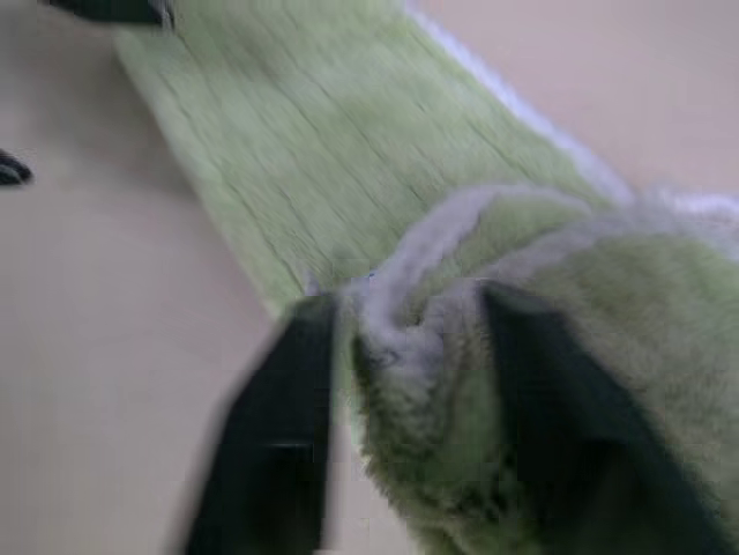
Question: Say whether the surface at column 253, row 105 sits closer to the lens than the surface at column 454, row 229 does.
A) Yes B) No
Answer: B)

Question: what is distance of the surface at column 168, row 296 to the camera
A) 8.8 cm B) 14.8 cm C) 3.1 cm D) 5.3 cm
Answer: B)

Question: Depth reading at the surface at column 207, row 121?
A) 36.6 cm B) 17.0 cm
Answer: B)

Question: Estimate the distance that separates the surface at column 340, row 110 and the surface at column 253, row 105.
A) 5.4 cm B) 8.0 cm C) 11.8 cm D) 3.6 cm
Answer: D)

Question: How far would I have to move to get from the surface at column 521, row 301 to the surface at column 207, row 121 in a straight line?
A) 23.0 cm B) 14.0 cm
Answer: B)

